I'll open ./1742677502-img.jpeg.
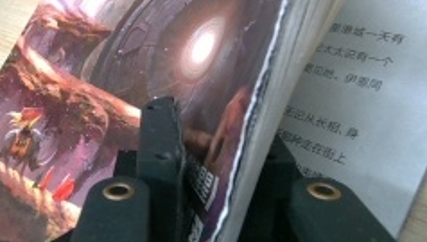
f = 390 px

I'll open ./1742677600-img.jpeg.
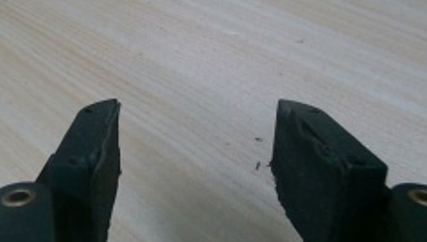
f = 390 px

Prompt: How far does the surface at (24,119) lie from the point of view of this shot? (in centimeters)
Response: 14.8

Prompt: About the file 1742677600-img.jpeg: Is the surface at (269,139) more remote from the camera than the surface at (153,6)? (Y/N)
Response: N

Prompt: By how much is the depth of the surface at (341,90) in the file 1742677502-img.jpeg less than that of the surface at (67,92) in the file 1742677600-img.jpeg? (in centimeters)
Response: 3.8

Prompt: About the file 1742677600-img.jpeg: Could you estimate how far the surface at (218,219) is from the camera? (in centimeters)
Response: 12.2

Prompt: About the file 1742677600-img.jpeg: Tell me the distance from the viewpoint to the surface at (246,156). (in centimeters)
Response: 13.1

